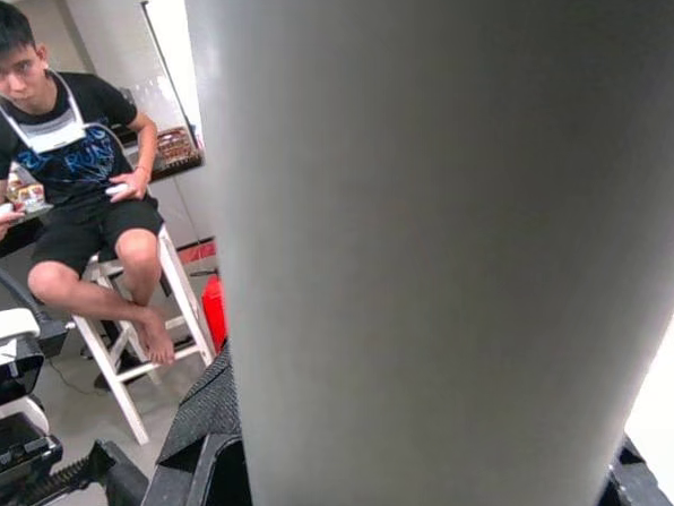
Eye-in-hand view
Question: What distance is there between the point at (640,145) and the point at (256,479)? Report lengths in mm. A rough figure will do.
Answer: 59 millimetres

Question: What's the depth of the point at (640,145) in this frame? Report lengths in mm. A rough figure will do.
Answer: 40 millimetres

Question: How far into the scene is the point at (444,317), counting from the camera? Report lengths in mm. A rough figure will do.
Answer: 45 millimetres

